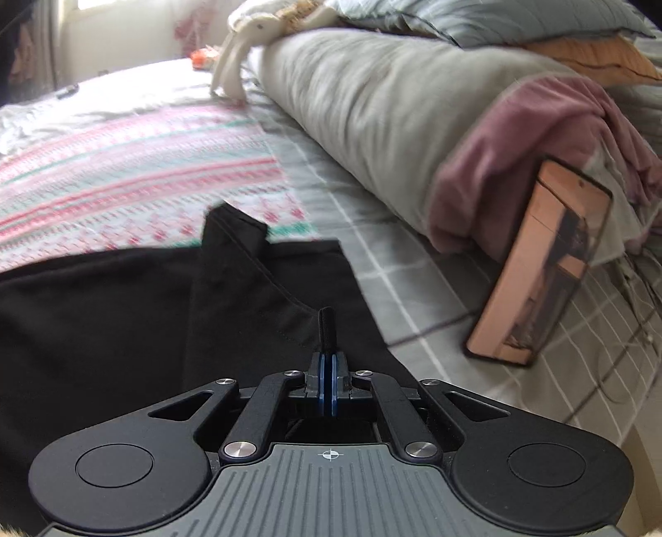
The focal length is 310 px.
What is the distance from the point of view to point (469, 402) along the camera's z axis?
3.03 inches

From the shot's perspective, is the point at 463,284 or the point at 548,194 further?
the point at 463,284

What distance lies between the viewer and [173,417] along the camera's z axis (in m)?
0.069

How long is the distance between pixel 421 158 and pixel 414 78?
76 millimetres

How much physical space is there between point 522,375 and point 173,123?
623mm

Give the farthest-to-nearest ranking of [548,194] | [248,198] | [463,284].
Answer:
[248,198], [463,284], [548,194]

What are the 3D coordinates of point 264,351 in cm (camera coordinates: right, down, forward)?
(-3.9, 3.7, 16.9)

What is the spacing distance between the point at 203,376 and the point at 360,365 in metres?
0.098

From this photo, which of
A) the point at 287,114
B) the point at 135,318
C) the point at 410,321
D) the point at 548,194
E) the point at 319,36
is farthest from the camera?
the point at 287,114

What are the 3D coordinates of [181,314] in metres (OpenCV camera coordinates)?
(-0.109, 0.021, 0.202)

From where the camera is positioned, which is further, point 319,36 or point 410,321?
point 319,36

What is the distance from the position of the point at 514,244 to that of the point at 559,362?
14.2 centimetres

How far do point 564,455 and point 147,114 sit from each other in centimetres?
72.5

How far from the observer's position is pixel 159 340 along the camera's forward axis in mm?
186

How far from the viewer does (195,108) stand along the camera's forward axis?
50.1 centimetres

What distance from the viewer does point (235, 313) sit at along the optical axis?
19.9 centimetres

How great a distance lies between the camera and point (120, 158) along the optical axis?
35.0 centimetres

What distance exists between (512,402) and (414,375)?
3.37 inches

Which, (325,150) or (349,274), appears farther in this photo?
(325,150)

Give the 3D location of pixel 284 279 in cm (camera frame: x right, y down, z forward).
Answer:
(-3.7, -0.5, 23.9)

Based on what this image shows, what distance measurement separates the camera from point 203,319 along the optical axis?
19.7cm

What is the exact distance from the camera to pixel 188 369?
0.170 m

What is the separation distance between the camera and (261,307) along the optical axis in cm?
20.3
